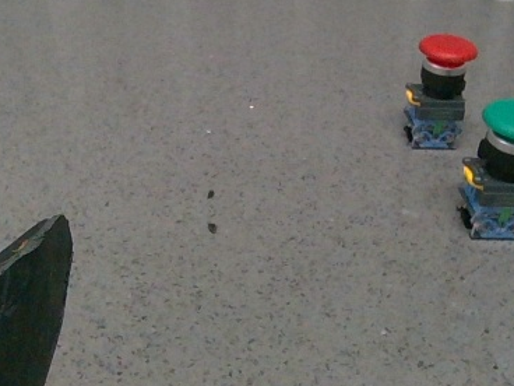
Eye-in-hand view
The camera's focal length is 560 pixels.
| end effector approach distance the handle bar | not in the image |
